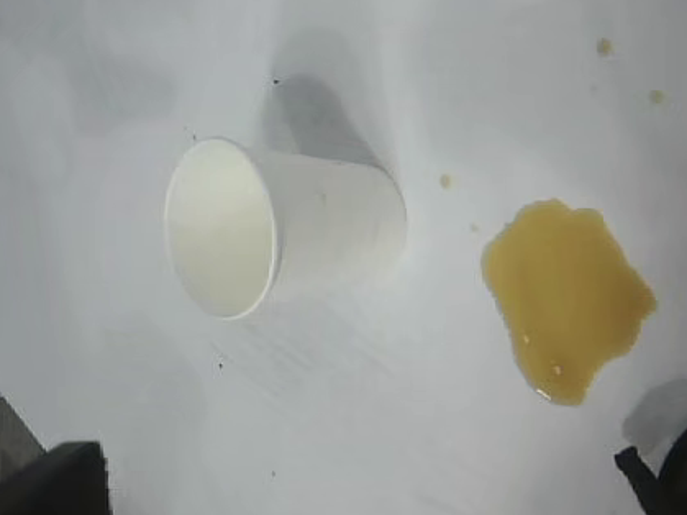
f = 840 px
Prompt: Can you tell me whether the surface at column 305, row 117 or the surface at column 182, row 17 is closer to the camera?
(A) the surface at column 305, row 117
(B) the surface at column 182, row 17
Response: A

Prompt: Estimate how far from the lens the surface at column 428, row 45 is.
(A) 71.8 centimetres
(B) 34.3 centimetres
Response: B

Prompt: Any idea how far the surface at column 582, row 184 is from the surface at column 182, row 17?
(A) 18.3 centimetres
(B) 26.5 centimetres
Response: B

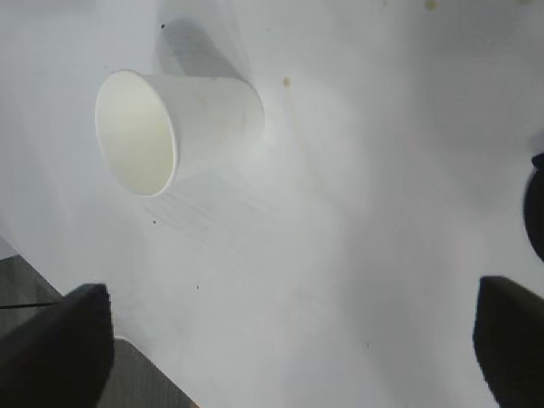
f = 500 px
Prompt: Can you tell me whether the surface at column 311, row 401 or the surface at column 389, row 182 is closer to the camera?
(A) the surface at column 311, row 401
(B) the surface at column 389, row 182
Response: B

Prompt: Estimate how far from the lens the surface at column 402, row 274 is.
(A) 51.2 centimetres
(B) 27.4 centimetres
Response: B

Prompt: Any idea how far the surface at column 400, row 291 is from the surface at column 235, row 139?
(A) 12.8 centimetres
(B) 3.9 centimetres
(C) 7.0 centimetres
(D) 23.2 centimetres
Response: A

